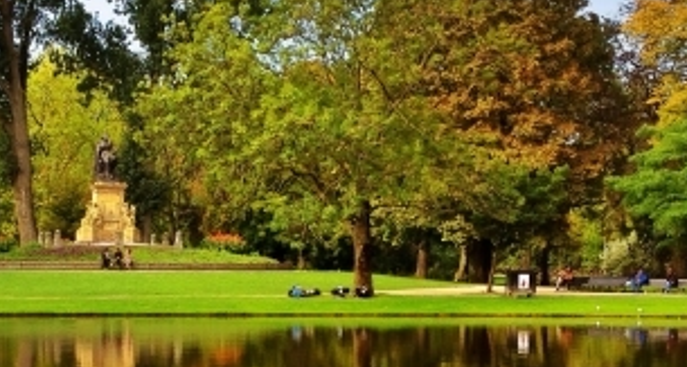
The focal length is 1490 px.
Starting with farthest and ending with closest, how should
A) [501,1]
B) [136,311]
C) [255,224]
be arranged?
[255,224] > [501,1] > [136,311]

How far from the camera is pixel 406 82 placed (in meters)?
40.8

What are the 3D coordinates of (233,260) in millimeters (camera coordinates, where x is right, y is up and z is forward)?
(-4318, -3001, 58121)

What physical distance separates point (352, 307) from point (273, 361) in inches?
514

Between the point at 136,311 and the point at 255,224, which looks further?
the point at 255,224

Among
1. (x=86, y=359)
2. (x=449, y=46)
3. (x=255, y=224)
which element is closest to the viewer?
(x=86, y=359)

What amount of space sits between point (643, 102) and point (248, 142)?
1103 inches

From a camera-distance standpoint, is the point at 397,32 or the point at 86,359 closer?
the point at 86,359

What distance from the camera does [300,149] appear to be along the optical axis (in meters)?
38.4

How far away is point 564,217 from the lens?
58.2 metres

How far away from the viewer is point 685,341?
30579 mm

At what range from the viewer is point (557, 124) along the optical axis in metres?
53.6

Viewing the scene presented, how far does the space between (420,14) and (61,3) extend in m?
25.0

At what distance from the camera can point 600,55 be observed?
56.9 m

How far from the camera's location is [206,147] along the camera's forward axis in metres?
39.7

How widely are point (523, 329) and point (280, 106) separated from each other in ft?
30.8

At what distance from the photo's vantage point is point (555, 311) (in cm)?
3762

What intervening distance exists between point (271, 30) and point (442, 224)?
14.0 meters

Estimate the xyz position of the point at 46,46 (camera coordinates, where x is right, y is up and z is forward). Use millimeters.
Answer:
(-12793, 5921, 63090)

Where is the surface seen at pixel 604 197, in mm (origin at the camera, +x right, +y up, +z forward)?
(10249, -516, 59973)

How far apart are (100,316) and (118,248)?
21.2 meters

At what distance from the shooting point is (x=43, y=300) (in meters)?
38.5

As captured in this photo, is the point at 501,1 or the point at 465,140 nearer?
the point at 465,140
